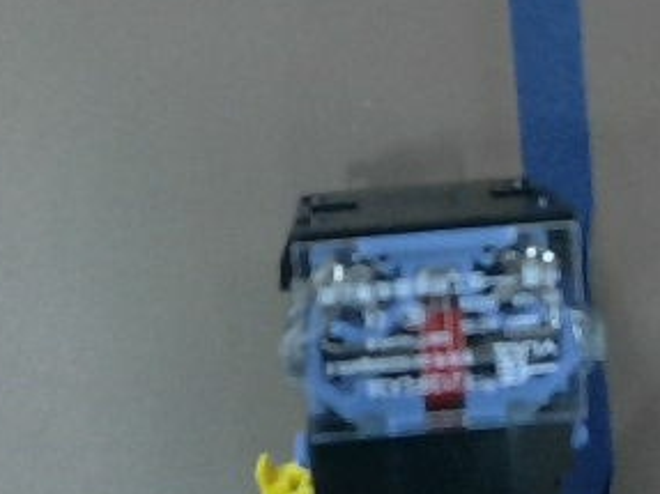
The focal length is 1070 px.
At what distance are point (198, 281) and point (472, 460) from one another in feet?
0.185

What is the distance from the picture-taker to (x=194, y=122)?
0.520ft

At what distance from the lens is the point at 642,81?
14.9 centimetres

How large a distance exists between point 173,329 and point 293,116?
0.123ft

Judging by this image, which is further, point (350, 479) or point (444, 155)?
point (444, 155)

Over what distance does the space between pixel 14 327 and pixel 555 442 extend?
0.087 metres

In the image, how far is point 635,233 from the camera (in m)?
0.152

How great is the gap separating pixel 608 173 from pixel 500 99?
0.061 feet

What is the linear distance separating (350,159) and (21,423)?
6.6cm

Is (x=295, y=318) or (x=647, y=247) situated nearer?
(x=295, y=318)

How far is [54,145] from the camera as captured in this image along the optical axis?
0.531ft

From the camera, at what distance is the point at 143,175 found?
0.161 meters

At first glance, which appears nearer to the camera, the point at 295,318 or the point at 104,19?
the point at 295,318

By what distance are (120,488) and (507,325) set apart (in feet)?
0.252

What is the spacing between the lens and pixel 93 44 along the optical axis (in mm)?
159

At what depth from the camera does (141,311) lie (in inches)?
6.45

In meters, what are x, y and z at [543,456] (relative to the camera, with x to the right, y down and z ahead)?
(0.025, 0.024, 0.124)

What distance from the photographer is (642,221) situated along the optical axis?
5.96 inches

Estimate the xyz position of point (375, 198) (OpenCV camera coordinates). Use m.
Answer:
(0.006, -0.006, 0.136)

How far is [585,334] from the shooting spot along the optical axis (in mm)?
122

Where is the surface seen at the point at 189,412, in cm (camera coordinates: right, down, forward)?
(-2.1, 2.5, 16.5)
